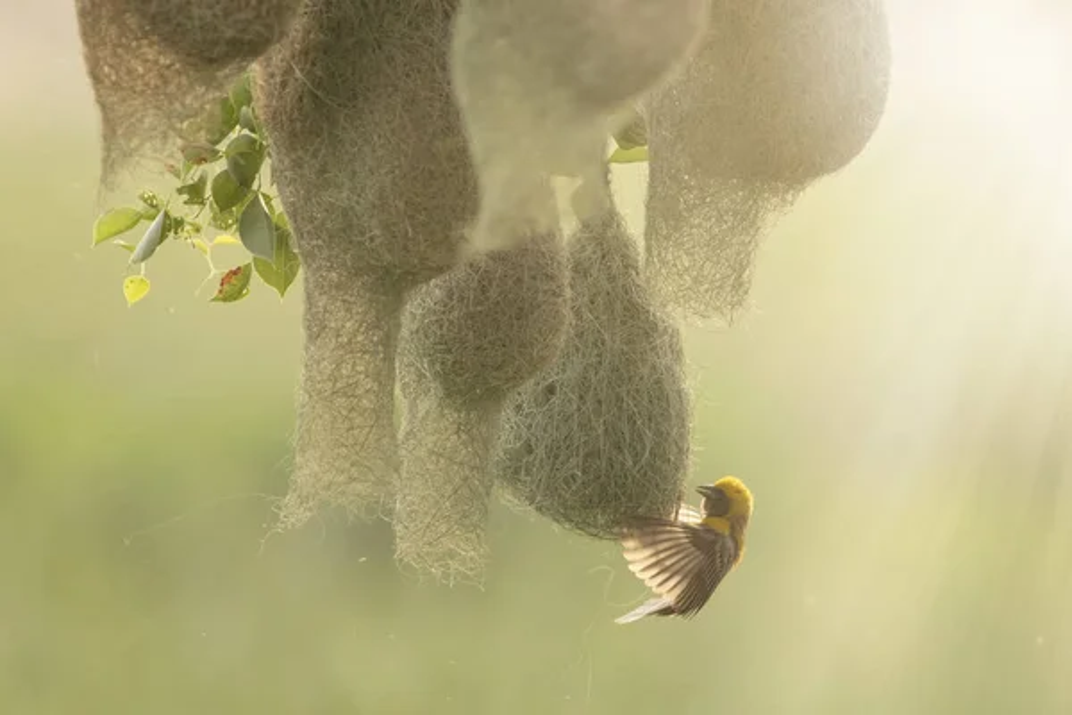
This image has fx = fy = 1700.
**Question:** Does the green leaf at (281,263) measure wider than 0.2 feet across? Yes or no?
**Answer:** no

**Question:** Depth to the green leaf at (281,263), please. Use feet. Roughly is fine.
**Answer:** ~4 feet

